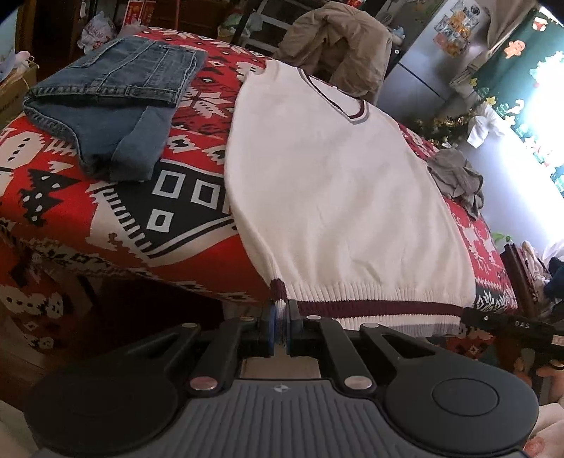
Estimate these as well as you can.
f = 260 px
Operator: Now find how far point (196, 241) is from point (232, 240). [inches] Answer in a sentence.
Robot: A string stretched from point (232, 240) to point (196, 241) would measure 1.1 inches.
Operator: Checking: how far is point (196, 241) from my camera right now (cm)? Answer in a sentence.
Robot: Point (196, 241) lies at roughly 18.9 centimetres from the camera.
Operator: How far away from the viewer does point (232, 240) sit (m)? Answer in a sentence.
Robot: The range from the camera to point (232, 240) is 0.203 metres.
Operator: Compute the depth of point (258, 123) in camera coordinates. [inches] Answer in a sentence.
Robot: The distance between the lens and point (258, 123) is 11.5 inches.
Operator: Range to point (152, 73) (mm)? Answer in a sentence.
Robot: Measured from the camera, point (152, 73) is 233 millimetres away.
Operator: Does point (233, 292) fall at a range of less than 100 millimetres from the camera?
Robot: No.
